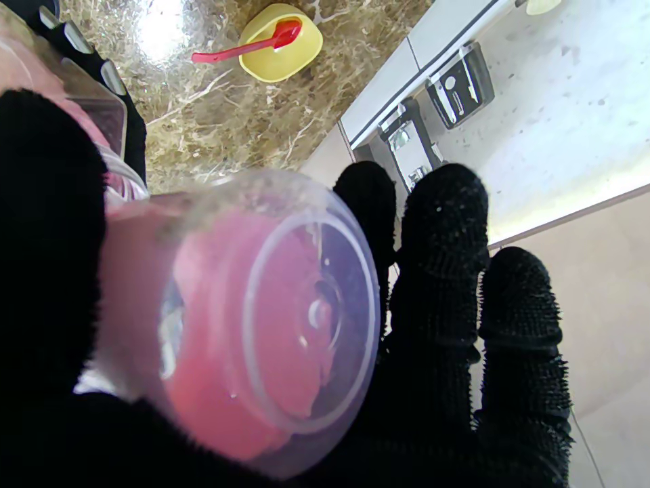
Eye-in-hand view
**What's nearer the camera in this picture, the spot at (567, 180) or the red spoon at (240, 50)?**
It's the red spoon at (240, 50).

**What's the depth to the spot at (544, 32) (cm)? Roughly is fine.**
Estimated at 52 centimeters.

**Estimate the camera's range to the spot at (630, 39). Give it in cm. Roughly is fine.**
Close to 44 centimeters.

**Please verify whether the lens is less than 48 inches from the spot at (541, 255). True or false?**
true

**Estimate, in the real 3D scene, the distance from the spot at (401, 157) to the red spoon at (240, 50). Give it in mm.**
Approximately 433 millimeters.

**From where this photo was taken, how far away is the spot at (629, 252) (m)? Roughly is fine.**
Around 0.47 meters.

